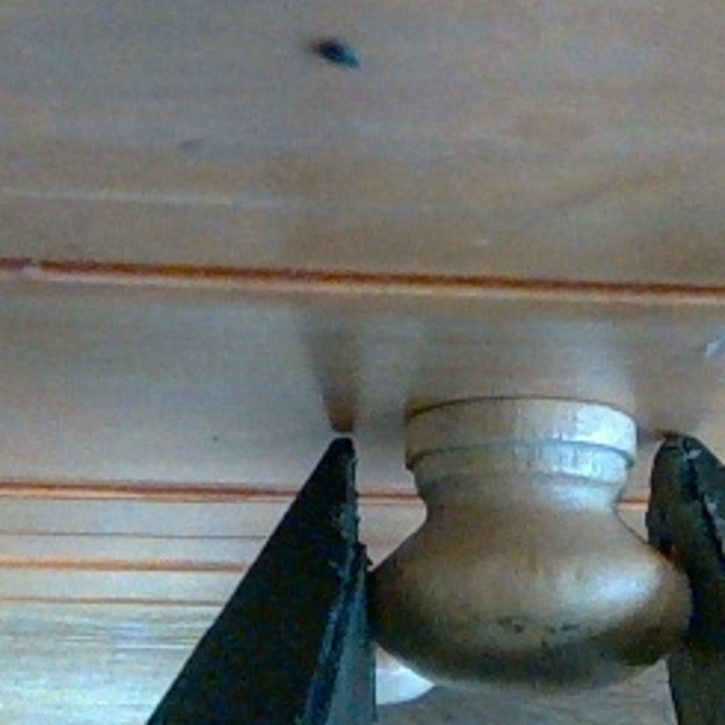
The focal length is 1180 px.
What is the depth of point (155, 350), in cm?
8.1
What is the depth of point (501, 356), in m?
0.082
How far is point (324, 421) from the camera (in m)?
0.097
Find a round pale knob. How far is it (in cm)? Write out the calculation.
Location: (522, 584)
Edges: (529, 400), (529, 685)
Apparent span = 685 − 400 = 285 px
Actual span ≈ 2.0 cm
Depth = focal length × actual span ÷ apparent span = 1180 × 2.0 ÷ 285 = 8.3 cm
